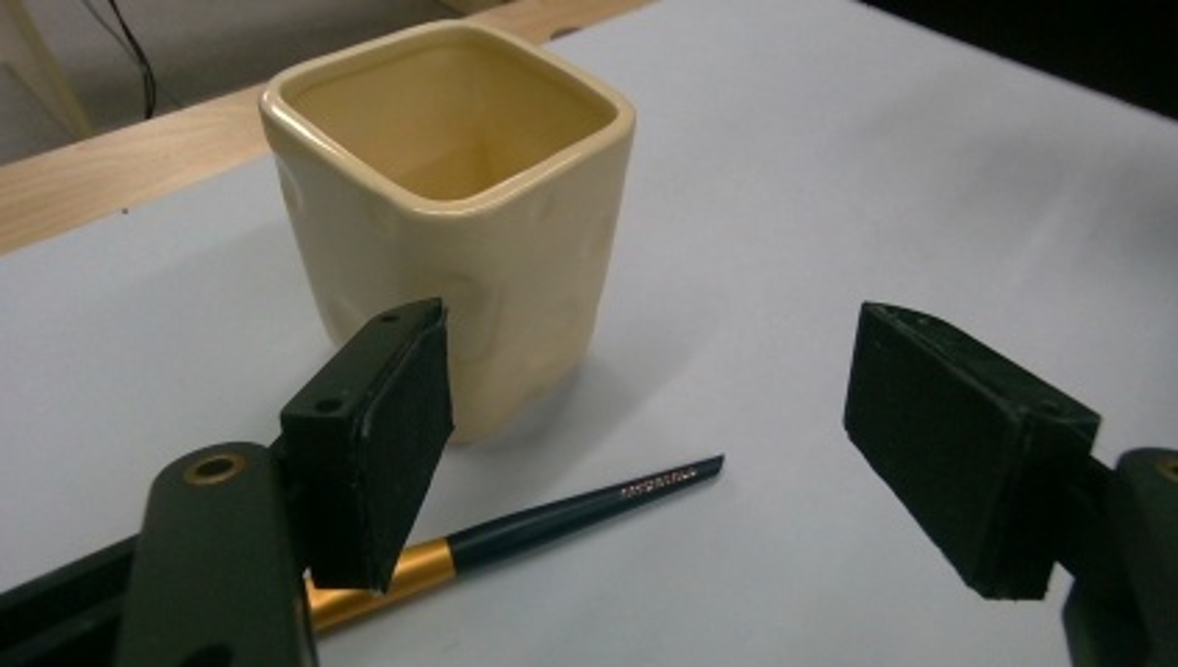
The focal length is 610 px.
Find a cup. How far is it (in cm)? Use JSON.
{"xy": [448, 137], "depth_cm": 21.9}
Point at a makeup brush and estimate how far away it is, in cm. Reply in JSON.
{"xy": [448, 557], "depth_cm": 18.8}
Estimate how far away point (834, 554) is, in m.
0.215
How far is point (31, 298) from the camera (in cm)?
24.2
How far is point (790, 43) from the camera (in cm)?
48.4
